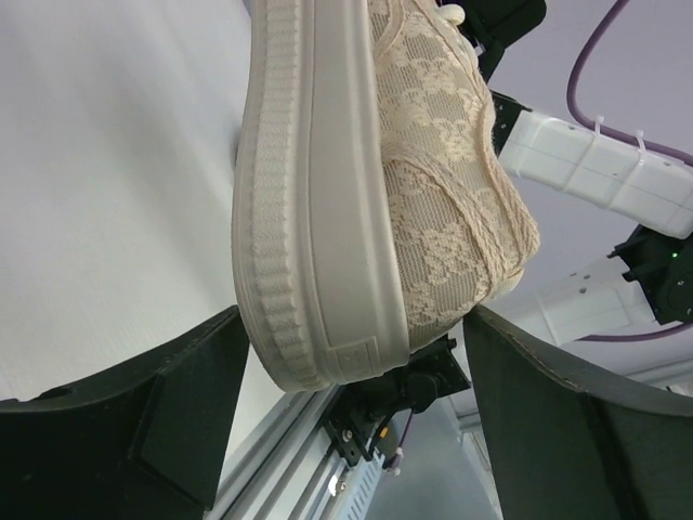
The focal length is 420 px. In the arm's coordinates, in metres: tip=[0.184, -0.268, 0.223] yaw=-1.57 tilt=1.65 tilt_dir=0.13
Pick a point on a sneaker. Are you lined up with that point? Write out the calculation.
Sneaker: at (381, 222)
Where the gripper would land, going straight down: (354, 315)
Error right in the picture ≈ -0.036 m, ignoring height (the point only appears right of the landing spot because of the viewpoint)
Error up in the picture ≈ -0.012 m, ignoring height (the point only appears above the landing spot because of the viewpoint)
Picture right, in the arm's axes = (cos(yaw), sin(yaw)) = (cos(-1.57), sin(-1.57)) = (0.001, -1.000)
Picture up, in the arm's axes = (-sin(yaw), cos(yaw)) = (1.000, 0.001)
Move = error right * picture right + error up * picture up = -0.036 * (0.001, -1.000) + (-0.012) * (1.000, 0.001) = (-0.012, 0.036) m
New position = tip + move = (0.184, -0.268) + (-0.012, 0.036) = (0.172, -0.232) m
Distance to move = sqrt((-0.012)^2 + 0.036^2) = 0.038 m
Lined up (within 0.02 m)? 0.038 >= 0.02, so no
